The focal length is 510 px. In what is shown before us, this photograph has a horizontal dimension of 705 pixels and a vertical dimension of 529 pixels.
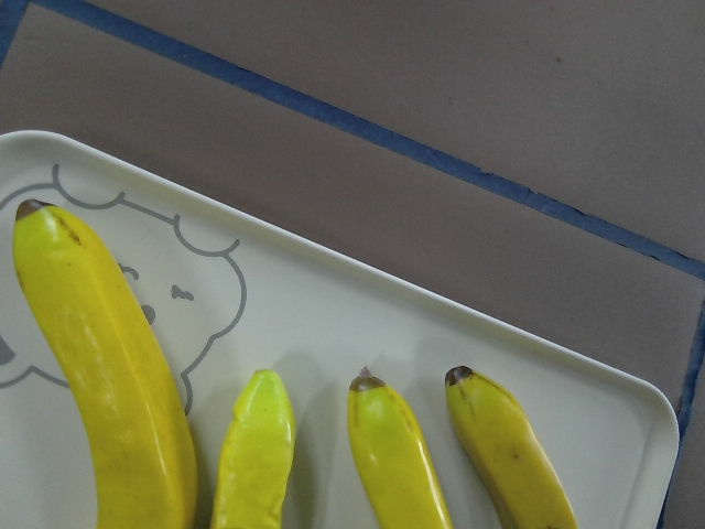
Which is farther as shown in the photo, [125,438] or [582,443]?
[582,443]

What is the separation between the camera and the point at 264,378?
0.225m

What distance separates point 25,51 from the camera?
0.227 meters

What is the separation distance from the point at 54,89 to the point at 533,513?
0.291 metres

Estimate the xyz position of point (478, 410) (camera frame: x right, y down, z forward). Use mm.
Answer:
(58, 66, 237)

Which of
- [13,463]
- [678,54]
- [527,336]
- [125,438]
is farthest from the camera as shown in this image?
[678,54]

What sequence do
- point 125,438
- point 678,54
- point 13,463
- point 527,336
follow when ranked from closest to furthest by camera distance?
point 125,438 → point 13,463 → point 527,336 → point 678,54

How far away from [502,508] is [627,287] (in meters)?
0.145

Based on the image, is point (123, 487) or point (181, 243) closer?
point (123, 487)

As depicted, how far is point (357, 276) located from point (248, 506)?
0.371 feet

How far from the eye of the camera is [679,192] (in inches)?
12.04

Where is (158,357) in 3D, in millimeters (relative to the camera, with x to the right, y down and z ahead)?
(-82, 38, 216)

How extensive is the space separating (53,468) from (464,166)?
0.242 meters

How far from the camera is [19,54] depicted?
22.6cm

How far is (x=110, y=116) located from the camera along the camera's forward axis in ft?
0.768

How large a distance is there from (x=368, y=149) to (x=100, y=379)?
6.35 inches

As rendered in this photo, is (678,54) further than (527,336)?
Yes

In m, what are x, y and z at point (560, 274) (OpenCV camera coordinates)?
(0.115, 0.004, 0.286)

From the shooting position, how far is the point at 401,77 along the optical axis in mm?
268

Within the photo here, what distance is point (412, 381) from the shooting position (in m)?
0.262

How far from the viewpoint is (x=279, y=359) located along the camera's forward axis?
24.7 cm

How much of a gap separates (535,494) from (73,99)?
10.91 inches

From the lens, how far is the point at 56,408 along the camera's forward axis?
0.731ft
